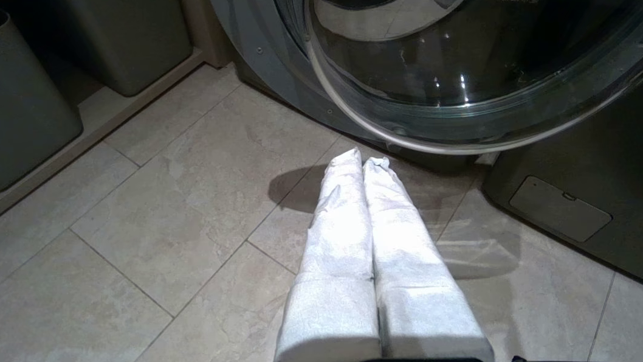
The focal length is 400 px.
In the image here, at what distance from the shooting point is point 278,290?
31.21 inches

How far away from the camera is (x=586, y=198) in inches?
28.23

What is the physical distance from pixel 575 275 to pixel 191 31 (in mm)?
1147

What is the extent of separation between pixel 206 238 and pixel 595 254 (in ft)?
2.678

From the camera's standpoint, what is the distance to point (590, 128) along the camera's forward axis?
0.629 metres

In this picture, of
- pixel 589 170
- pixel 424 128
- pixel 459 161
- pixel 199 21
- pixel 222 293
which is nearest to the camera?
pixel 424 128

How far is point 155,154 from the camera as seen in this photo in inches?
39.66

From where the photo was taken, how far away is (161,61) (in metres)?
1.088

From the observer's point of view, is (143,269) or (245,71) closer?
(143,269)

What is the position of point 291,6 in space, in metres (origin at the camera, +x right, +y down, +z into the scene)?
(-0.033, -0.192, 0.438)

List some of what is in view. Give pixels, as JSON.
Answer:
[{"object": "open door", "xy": [452, 55]}]

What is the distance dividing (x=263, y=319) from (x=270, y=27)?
0.537 meters

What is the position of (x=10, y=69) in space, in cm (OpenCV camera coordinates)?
(-60.4, -21.6, 76.6)

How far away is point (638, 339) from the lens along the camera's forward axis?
721mm

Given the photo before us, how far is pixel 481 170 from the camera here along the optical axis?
95.5 cm

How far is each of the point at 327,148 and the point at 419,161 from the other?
0.231m

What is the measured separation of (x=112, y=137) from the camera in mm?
1038
